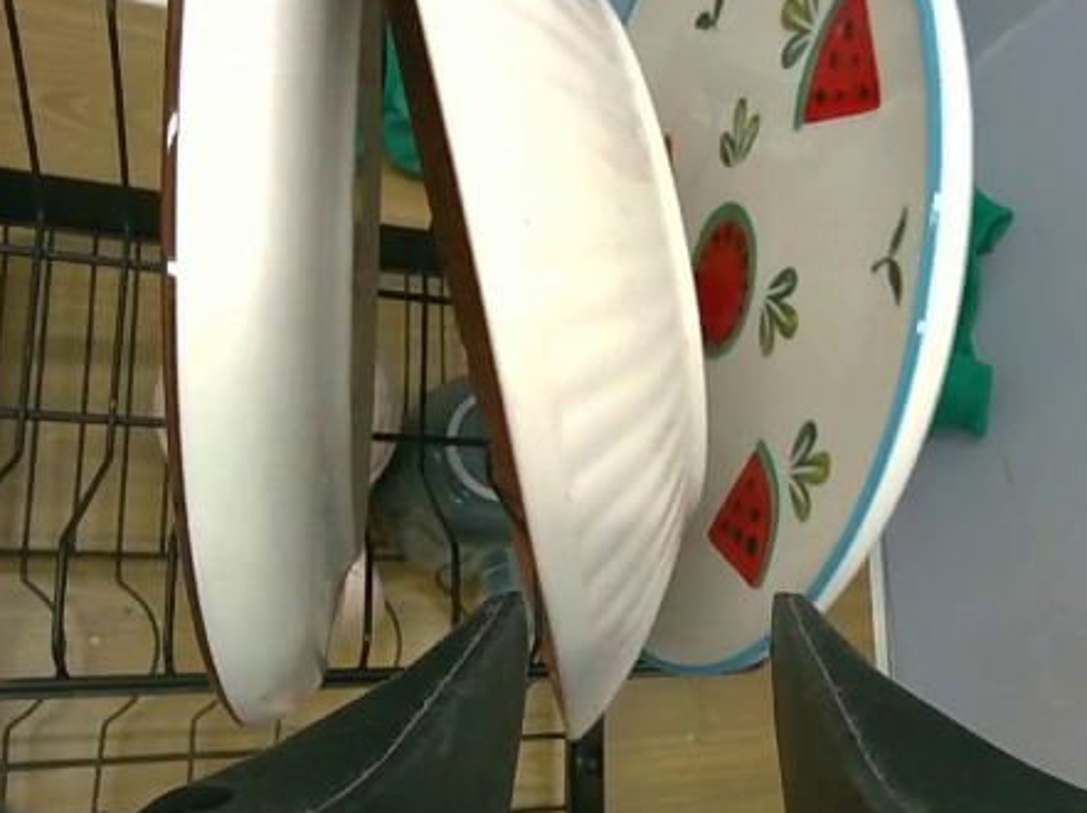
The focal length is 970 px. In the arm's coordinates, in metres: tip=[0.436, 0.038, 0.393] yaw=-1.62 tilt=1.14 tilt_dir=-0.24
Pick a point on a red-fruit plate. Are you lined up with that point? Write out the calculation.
Red-fruit plate: at (797, 40)
Going straight down, the gripper lands at: (616, 624)
Gap right in the picture ≈ 0.050 m
Gap up in the picture ≈ 0.142 m
Picture right, in the arm's axes = (cos(yaw), sin(yaw)) = (cos(-1.62), sin(-1.62)) = (-0.049, -0.999)
Picture up, in the arm's axes = (-sin(yaw), cos(yaw)) = (0.999, -0.049)
Move = gap right × picture right + gap up × picture up = 0.050 × (-0.049, -0.999) + 0.142 × (0.999, -0.049) = (0.139, -0.057) m
Goal = tip + move = (0.436, 0.038) + (0.139, -0.057) = (0.575, -0.019) m
Length of the move = √(0.139² + (-0.057)²) = 0.150 m
Lined up (within 0.02 m)? 0.150 ≥ 0.02, so no
